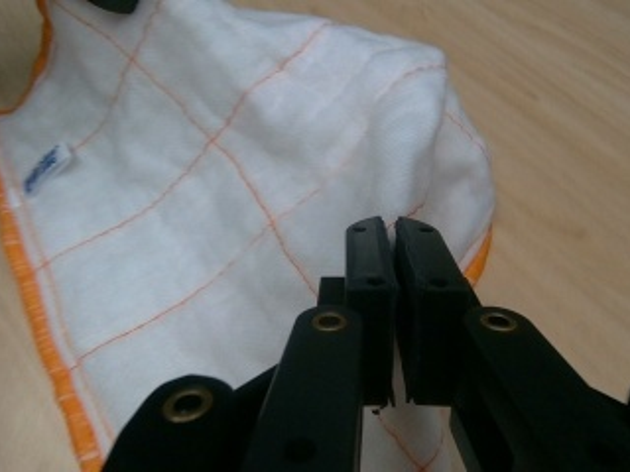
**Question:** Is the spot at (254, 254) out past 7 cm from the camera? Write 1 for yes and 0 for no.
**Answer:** 1

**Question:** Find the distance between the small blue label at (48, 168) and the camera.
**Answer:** It's 20.0 cm away.

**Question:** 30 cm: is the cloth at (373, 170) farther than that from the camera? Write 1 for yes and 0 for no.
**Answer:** 0

